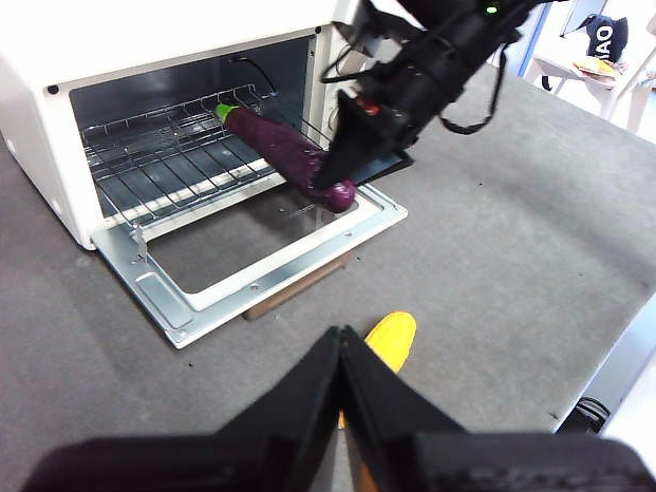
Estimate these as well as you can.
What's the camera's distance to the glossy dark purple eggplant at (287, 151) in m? 0.447 m.
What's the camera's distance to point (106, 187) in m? 0.537 m.
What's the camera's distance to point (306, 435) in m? 0.079 m.
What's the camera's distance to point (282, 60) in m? 0.583 m.
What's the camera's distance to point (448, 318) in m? 0.498 m.
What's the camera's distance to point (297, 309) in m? 0.486 m.
